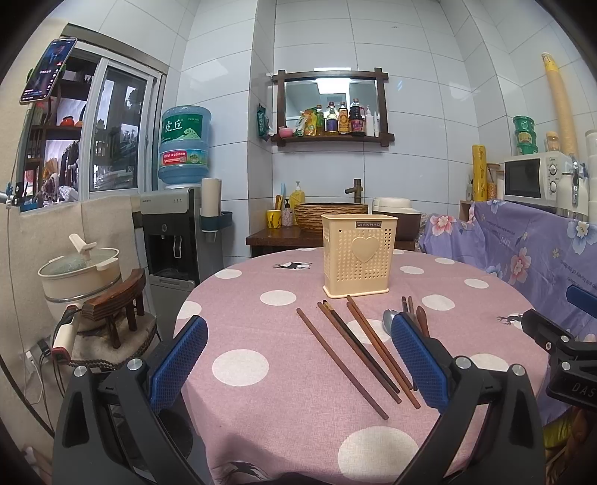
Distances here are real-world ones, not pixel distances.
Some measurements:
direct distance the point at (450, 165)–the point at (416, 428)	61.6 in
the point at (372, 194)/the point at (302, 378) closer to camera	the point at (302, 378)
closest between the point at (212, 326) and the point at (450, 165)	the point at (212, 326)
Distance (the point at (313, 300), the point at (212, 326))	7.5 in
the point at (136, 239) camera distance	35.7 in
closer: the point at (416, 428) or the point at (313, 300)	the point at (416, 428)
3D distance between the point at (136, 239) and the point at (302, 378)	41.8 in
